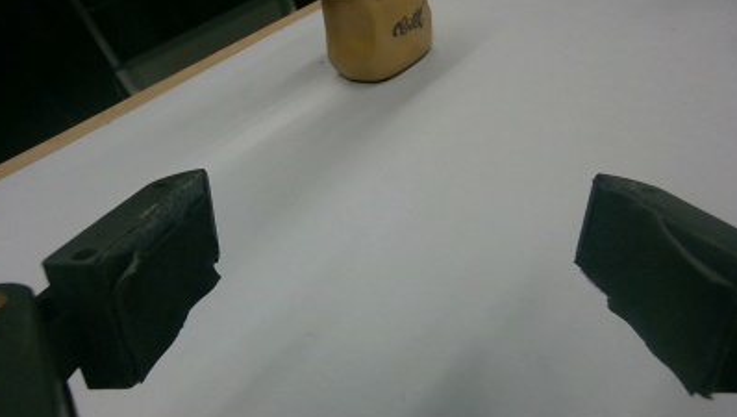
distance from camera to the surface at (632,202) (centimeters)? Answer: The depth is 7.8 cm.
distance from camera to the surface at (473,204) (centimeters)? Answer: The depth is 19.0 cm.
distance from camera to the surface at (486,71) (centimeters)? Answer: The depth is 27.8 cm.
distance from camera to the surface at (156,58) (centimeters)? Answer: The depth is 150.4 cm.
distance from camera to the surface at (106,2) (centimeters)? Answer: The depth is 135.3 cm.
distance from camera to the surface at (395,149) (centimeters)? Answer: The depth is 23.5 cm.
